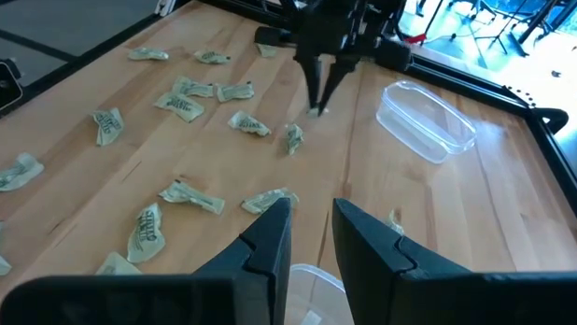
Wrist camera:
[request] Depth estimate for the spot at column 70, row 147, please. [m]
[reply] Approx. 0.318 m.
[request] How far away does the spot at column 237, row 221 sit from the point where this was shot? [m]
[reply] Approx. 0.306 m.
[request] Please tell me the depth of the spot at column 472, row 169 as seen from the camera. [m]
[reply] Approx. 0.456 m.
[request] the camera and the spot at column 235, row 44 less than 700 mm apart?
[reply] Yes.
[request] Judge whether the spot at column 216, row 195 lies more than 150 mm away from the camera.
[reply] Yes.
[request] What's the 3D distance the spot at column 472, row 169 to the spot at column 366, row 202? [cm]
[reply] Approx. 21.1 cm.
